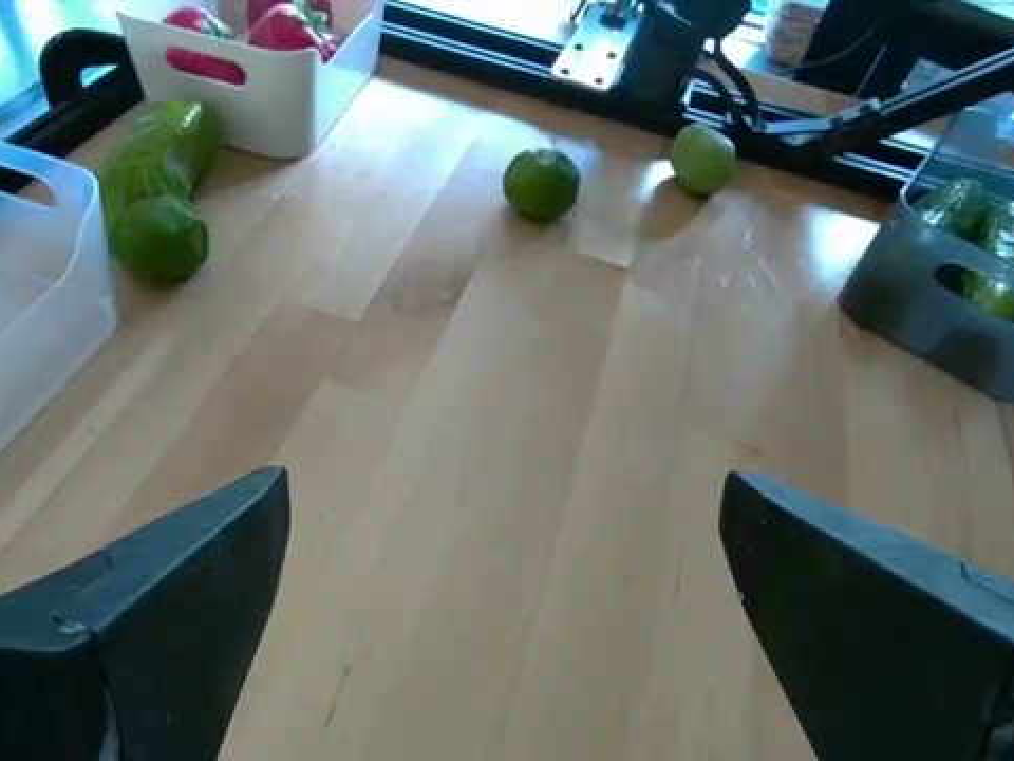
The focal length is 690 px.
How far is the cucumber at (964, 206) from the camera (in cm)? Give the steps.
True size ≈ 4.6 cm
Opposite edges: (928, 192), (985, 215)
Size in pixels = √((985 − 928)² + (215 − 192)²) = 61 px
Distance from the camera = focal length × true size ÷ size in pixels = 690 × 4.6 ÷ 61 = 52.0 cm
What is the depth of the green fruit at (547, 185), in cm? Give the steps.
True size ≈ 5.2 cm
Opposite edges: (504, 175), (577, 193)
Size in pixels = √((577 − 504)² + (193 − 175)²) = 75 px
Distance from the camera = focal length × true size ÷ size in pixels = 690 × 5.2 ÷ 75 = 47.8 cm
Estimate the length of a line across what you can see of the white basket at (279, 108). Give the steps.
True size ≈ 17.0 cm
Opposite edges: (140, 79), (366, 79)
Size in pixels = 366 − 140 = 226 px
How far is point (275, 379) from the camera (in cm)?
36.5
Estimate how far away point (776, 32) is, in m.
0.834
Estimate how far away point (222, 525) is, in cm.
8.4
